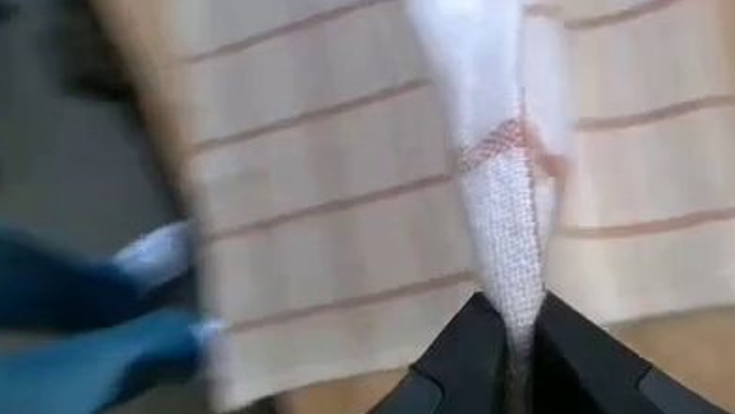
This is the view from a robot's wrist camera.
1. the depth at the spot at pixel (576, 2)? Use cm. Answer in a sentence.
In camera coordinates, the spot at pixel (576, 2) has a depth of 35.8 centimeters.
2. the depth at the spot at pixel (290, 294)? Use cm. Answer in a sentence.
In camera coordinates, the spot at pixel (290, 294) has a depth of 41.7 centimeters.
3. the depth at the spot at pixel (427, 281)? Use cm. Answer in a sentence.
In camera coordinates, the spot at pixel (427, 281) has a depth of 38.2 centimeters.
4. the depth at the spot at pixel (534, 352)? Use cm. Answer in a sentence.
In camera coordinates, the spot at pixel (534, 352) has a depth of 8.5 centimeters.
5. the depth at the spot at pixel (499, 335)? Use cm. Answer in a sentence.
In camera coordinates, the spot at pixel (499, 335) has a depth of 8.1 centimeters.
